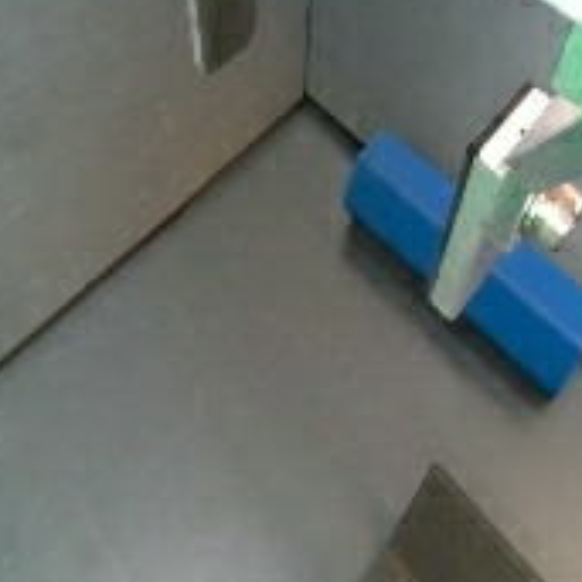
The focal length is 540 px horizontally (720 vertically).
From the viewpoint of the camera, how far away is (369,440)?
11.62 inches

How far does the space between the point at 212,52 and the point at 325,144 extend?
234 millimetres

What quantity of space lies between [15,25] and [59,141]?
5.3cm

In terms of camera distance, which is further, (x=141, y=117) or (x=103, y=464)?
(x=141, y=117)

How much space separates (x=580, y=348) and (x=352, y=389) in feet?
0.392

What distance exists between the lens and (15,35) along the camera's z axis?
29.6cm

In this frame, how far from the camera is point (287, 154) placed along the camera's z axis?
38.6cm

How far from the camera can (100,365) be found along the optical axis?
315 mm

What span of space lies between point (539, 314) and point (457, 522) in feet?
0.306

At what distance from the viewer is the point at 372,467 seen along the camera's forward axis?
0.289m

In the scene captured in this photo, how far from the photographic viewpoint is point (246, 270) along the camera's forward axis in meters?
0.343

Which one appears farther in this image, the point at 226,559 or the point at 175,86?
the point at 175,86

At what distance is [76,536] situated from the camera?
0.274 meters

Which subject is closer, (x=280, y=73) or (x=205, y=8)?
(x=205, y=8)

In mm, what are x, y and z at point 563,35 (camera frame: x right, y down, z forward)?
(162, -114, 309)

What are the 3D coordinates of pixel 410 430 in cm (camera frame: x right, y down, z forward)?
(6.6, 5.8, 29.7)

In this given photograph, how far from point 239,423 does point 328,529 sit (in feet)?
0.210

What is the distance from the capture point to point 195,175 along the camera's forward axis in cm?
36.0

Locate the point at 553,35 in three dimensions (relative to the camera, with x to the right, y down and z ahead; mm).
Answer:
(158, -115, 313)

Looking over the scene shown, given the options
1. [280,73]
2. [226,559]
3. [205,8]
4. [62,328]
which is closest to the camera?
[205,8]

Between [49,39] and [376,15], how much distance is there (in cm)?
21.5

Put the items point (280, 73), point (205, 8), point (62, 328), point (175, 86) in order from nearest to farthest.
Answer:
point (205, 8)
point (62, 328)
point (175, 86)
point (280, 73)

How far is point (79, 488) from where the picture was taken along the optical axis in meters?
0.285
